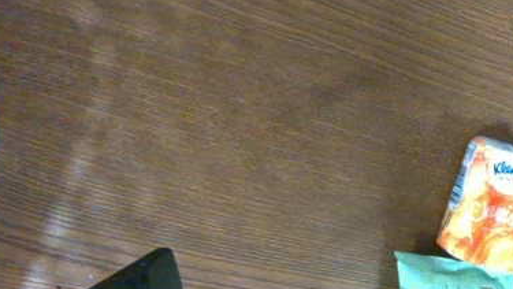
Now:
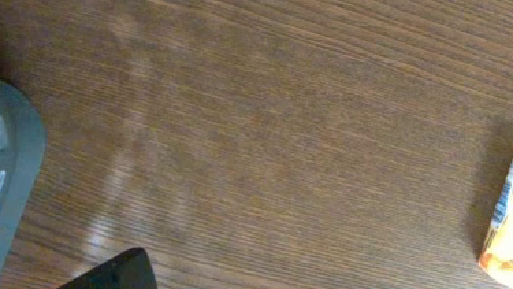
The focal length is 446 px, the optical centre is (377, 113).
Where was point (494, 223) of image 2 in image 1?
[451, 205]
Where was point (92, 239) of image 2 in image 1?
[51, 230]
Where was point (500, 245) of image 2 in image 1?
[456, 224]
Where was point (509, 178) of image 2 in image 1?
[465, 163]
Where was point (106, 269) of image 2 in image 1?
on the gripper
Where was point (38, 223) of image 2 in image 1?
out of view
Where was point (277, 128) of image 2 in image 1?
[245, 116]
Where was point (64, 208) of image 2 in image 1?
[20, 200]
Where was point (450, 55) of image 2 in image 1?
[412, 48]
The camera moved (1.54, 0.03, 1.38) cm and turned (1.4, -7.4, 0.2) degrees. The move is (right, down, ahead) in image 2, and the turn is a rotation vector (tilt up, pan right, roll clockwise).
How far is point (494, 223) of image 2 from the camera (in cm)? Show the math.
In image 1: (451, 205)
Lens distortion: small
With the camera's turn undone = (451, 205) rotated by (-1.4, 7.4, -0.2) degrees = (513, 219)
Disparity in x = 513 - 494 = 19 px
Pixels from centre = 513 - 377 = 136 px
Depth = (focal length * move right - pixels from centre * move ahead) / disparity = (446 * 1.54 - 136 * 1.38) / 19 = (686.84 - 187.68) / 19 = 499.16 / 19 = 26.3 cm
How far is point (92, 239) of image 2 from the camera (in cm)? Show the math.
In image 1: (51, 230)
Lens distortion: small
With the camera's turn undone = (51, 230) rotated by (-1.4, 7.4, -0.2) degrees = (131, 233)
Disparity in x = 131 - 92 = 39 px
Pixels from centre = 131 - 377 = -246 px
Depth = (focal length * move right - pixels from centre * move ahead) / disparity = (446 * 1.54 - (-246) * 1.38) / 39 = (686.84 - (-339.48)) / 39 = 1026.32 / 39 = 26.3 cm
